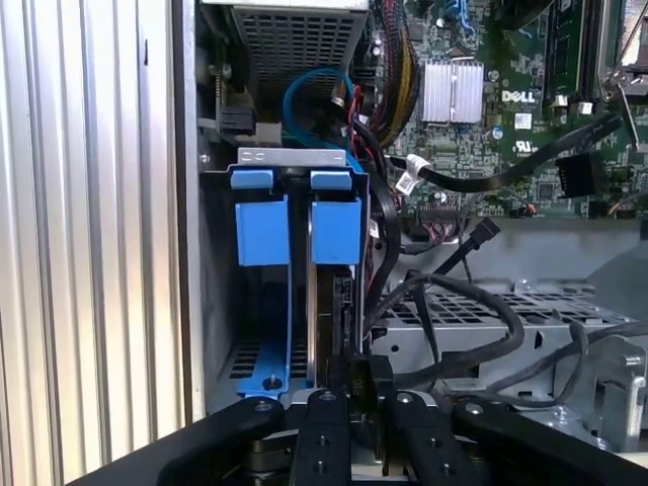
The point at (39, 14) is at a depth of 289 mm.
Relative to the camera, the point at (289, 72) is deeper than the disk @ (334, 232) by 50 mm.
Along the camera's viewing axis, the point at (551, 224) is 328 mm out.
